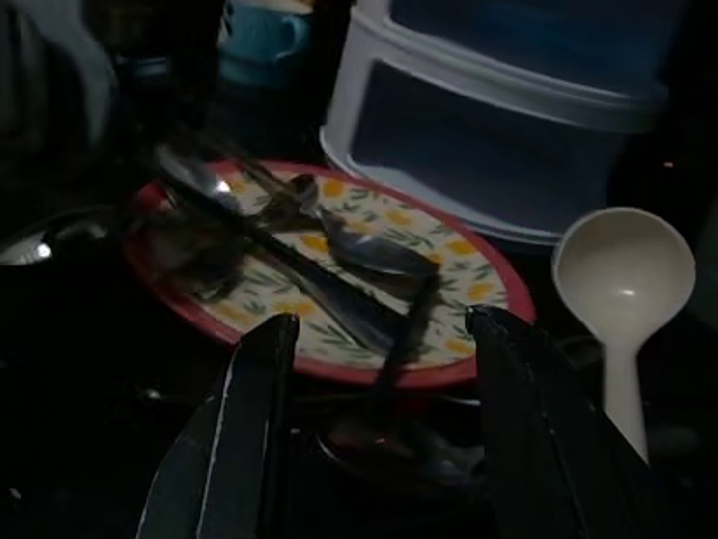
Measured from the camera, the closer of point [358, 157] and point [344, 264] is point [344, 264].
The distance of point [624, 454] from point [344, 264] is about 292mm.
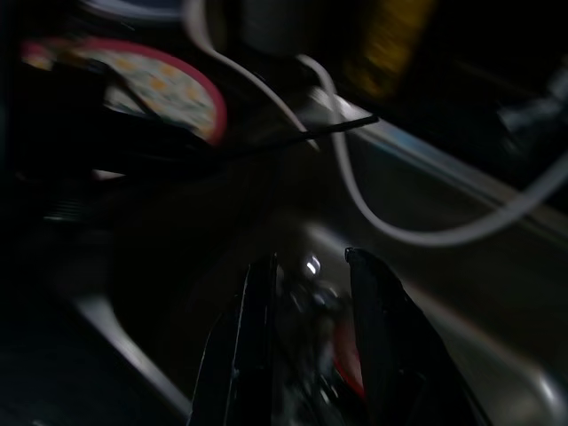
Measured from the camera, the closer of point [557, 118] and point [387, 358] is point [387, 358].
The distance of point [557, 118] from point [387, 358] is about 400mm.
